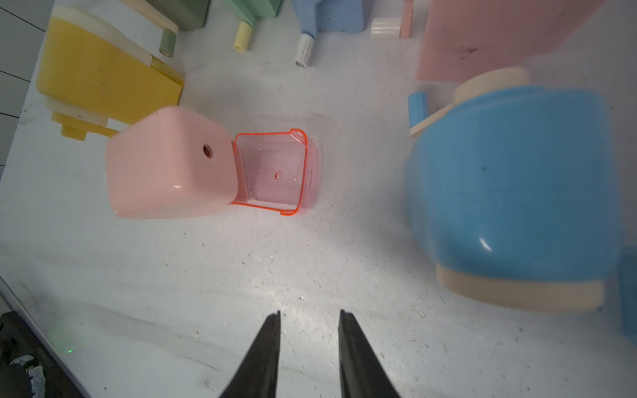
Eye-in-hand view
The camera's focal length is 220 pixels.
**Can you estimate how far the blue sharpener at pixel (510, 192) is from the point at (527, 292)?**
Around 3.1 centimeters.

**Can you estimate how far the point at (229, 77) is from the point at (234, 259)?**
Around 15.6 centimeters.

**Can you estimate how far the point at (217, 381) is from the point at (45, 99)?**
Around 24.3 centimeters.

**Can you estimate how far the point at (46, 348) is from the point at (262, 313)?**
Around 29.7 centimeters.

